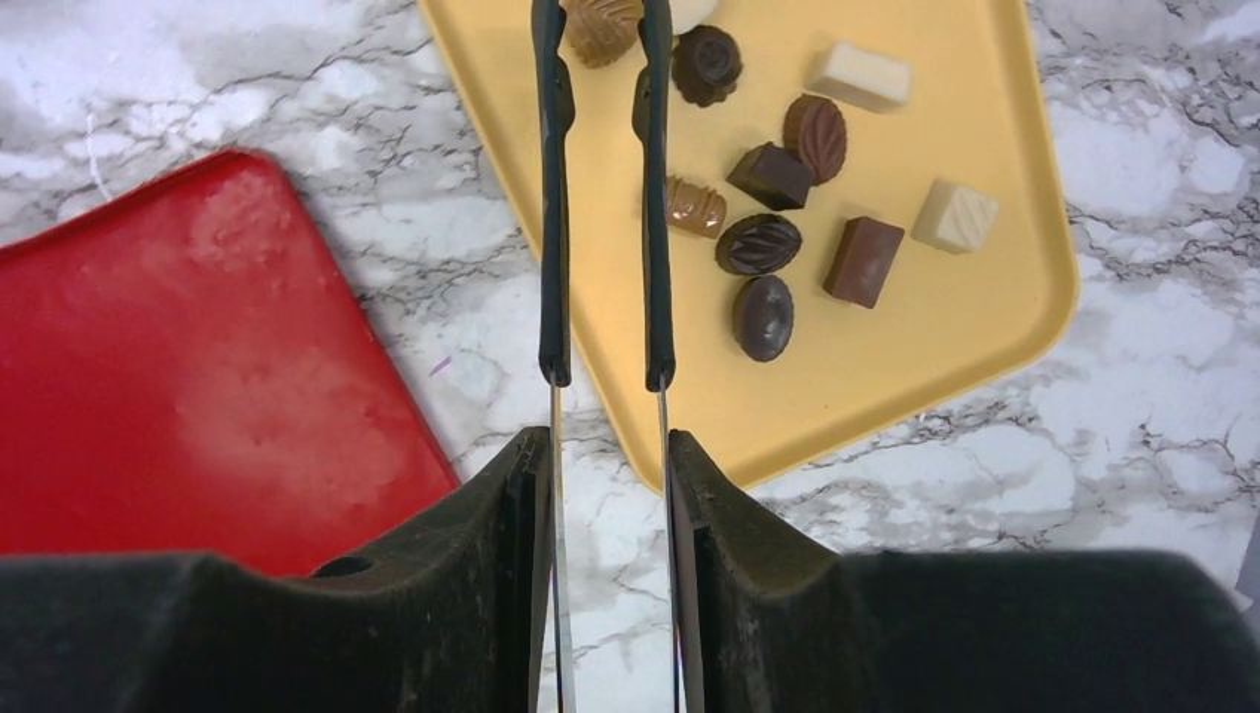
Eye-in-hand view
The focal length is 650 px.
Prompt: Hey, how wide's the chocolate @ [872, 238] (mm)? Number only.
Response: 23

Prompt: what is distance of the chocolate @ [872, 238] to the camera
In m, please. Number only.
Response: 0.269

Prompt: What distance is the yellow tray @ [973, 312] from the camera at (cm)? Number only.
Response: 30.1

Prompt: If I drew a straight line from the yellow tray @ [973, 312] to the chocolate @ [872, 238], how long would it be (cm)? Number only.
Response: 7.4

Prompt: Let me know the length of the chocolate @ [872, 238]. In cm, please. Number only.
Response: 3.5

